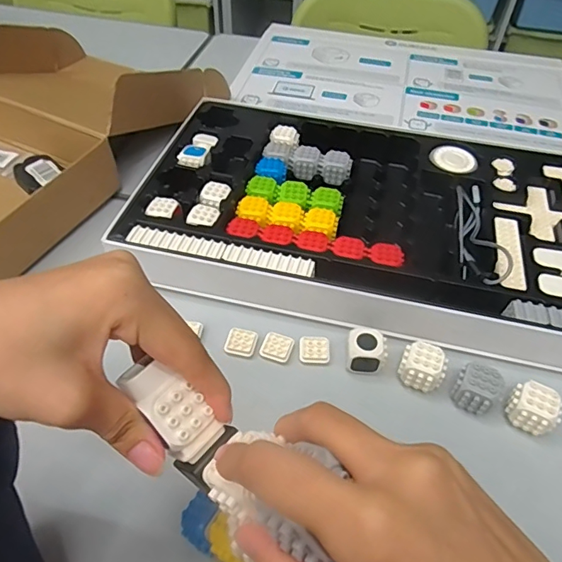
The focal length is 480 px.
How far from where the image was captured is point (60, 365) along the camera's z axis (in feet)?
0.62

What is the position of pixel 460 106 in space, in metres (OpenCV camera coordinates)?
(0.276, -0.267, 0.729)

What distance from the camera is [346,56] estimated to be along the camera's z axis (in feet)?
2.71

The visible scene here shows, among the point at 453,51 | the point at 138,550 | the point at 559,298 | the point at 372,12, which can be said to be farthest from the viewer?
the point at 372,12

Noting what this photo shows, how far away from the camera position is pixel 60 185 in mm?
496

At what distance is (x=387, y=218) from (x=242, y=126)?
21.9cm

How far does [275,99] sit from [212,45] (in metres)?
0.21

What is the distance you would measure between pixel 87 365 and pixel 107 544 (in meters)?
0.22

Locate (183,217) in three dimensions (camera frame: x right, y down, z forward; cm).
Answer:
(-10.5, -6.8, 50.8)

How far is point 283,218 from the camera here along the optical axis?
51.2 centimetres

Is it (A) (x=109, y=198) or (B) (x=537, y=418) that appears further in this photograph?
(A) (x=109, y=198)

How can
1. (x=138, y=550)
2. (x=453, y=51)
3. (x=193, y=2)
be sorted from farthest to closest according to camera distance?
(x=193, y=2), (x=453, y=51), (x=138, y=550)

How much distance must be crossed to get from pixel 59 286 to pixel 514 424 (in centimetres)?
37.2

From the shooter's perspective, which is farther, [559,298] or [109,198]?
[109,198]

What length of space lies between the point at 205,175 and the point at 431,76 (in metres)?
0.47

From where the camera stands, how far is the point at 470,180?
1.817 feet

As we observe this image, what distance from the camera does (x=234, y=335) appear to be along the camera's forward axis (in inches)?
17.82

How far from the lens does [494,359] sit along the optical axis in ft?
1.42

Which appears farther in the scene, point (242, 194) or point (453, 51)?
point (453, 51)

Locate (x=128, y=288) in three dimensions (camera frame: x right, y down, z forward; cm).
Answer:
(-6.2, 0.3, 19.4)

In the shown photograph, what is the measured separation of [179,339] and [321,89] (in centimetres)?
64.4

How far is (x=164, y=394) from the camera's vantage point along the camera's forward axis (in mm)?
222

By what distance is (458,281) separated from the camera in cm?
44.7
